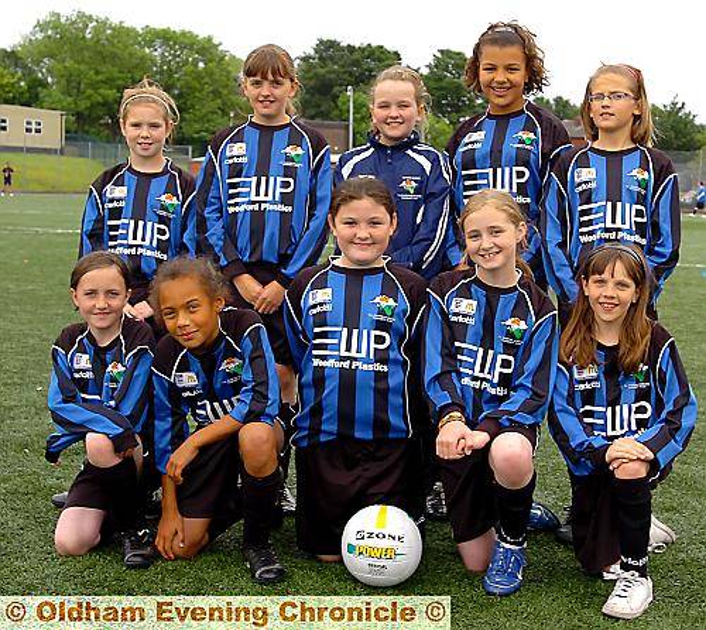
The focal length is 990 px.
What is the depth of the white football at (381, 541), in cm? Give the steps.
Edges: (381, 505), (381, 587)
Actual span ≈ 28.6 cm
Apparent span = 587 - 505 = 82 px
Depth = focal length · actual span / apparent span = 990 · 28.6 / 82 = 345.3 cm
